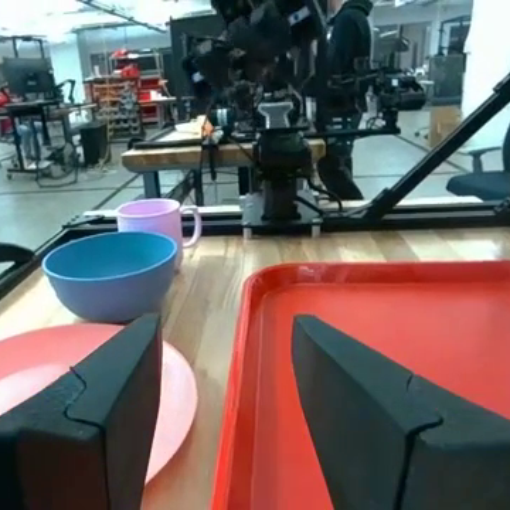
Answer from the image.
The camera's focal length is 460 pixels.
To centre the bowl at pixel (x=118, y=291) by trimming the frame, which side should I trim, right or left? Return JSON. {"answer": "right"}
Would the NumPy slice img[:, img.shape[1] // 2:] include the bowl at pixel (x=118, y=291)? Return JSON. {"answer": "no"}
